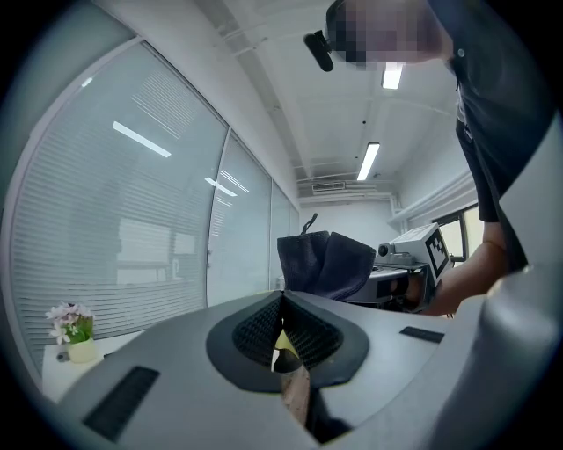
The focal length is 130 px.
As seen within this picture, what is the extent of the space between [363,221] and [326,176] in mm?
1676

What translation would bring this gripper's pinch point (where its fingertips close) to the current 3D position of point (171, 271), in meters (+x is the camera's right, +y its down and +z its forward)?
(-0.622, 0.205, 0.495)

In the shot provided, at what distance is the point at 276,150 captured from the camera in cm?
226.7

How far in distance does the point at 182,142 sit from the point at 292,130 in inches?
79.87

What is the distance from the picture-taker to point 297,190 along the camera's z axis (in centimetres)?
377.1

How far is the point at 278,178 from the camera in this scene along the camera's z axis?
2.269 m

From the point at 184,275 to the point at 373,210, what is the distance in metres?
4.319

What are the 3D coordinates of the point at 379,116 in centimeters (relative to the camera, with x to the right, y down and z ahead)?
(153.0, -170.1, 143.5)

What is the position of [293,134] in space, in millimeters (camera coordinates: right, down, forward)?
(225, -1682, 2183)

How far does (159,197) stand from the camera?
22.00 inches

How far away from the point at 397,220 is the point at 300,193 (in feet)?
9.392

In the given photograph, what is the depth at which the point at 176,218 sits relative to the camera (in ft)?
2.156

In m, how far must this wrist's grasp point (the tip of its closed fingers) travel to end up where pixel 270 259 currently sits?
1.782

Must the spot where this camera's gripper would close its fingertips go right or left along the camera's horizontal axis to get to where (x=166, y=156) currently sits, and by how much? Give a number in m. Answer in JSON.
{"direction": "left", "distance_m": 0.666}

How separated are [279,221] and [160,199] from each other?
5.883 feet

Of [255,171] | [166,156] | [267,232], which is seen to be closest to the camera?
[166,156]

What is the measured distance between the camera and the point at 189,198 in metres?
0.743

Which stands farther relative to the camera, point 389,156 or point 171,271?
point 389,156

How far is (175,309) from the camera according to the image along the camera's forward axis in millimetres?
576

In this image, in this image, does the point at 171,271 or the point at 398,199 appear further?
the point at 398,199

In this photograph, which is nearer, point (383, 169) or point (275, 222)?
point (275, 222)

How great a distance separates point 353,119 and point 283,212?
212.8cm

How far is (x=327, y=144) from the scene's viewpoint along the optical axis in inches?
96.70

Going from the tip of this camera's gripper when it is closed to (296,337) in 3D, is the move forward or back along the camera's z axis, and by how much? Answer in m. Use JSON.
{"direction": "back", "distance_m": 0.033}

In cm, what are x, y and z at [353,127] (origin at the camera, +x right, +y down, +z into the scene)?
(131.8, -181.0, 193.5)

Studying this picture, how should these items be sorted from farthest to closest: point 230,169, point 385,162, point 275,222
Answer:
point 385,162 > point 275,222 > point 230,169

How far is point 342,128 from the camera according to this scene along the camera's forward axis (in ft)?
6.616
